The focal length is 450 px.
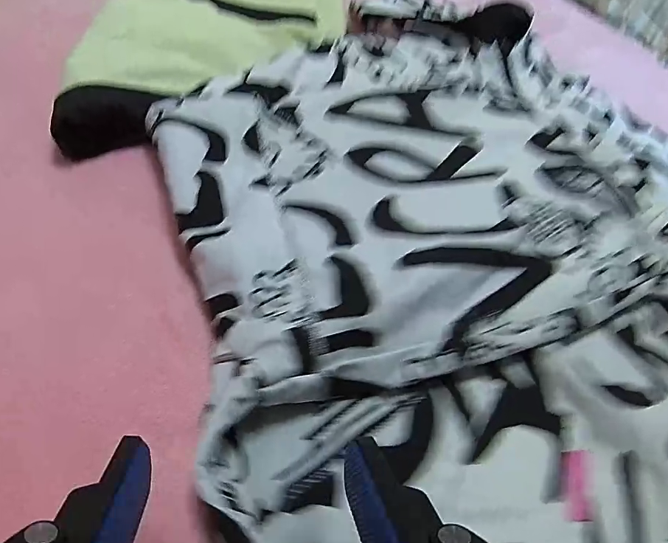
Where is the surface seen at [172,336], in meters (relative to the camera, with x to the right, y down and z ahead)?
(-0.078, 0.031, 0.212)

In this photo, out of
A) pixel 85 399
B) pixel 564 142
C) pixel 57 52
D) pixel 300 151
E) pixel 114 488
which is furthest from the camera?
pixel 57 52

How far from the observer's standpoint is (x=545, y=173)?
0.313 metres

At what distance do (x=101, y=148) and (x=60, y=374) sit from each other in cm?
18.7

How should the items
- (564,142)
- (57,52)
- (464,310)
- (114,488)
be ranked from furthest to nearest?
(57,52) → (564,142) → (464,310) → (114,488)

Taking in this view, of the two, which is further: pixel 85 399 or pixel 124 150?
pixel 124 150

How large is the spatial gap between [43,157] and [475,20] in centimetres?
48.8

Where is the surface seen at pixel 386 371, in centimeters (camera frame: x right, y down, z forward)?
(2.5, 4.5, 20.5)

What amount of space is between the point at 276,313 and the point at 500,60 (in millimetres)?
402

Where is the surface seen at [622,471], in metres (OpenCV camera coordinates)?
(0.161, 0.096, 0.192)

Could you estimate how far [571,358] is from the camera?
0.229 metres

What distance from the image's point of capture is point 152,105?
0.991 feet

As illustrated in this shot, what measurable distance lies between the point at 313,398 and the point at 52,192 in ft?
0.776

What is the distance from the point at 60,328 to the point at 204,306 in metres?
0.079

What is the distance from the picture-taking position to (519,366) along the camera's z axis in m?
0.220

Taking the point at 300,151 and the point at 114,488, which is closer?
the point at 114,488

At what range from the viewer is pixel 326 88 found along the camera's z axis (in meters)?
0.334

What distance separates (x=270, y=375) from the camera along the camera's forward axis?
0.619ft

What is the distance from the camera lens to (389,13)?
46.8 centimetres

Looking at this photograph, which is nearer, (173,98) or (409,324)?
(409,324)

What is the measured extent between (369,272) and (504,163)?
0.517 ft

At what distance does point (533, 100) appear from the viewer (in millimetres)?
425

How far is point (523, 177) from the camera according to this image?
0.997ft
